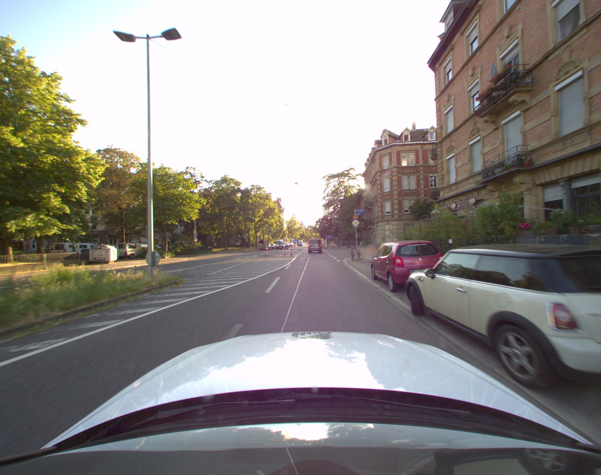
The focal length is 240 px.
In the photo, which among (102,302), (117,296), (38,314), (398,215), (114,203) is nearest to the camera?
(38,314)

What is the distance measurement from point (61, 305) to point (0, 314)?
89 cm

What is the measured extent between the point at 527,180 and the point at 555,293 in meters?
12.4

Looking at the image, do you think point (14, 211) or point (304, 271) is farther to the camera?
point (14, 211)

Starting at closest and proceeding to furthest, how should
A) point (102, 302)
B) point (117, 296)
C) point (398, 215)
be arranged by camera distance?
point (102, 302), point (117, 296), point (398, 215)

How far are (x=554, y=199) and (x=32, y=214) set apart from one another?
30271mm

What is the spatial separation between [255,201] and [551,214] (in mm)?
50233

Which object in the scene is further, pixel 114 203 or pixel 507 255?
pixel 114 203

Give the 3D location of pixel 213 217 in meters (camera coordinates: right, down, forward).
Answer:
(-14.95, -3.51, 43.06)

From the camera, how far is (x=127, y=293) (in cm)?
683

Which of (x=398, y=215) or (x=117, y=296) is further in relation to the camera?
(x=398, y=215)

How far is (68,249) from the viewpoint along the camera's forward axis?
2947 cm

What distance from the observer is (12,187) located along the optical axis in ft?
56.5

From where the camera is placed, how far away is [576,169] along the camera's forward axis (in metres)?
9.09

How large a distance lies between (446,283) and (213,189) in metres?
52.4

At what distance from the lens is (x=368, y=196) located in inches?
1984

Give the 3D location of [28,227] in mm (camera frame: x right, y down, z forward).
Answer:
(-18145, -662, 16989)

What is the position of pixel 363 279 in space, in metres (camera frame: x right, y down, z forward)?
(2.51, 1.62, 9.55)

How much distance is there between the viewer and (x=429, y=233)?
49.7ft

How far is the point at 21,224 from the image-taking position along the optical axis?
54.1ft

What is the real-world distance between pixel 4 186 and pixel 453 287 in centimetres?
2568

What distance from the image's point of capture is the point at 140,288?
24.0 ft

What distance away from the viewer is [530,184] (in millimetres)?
11030
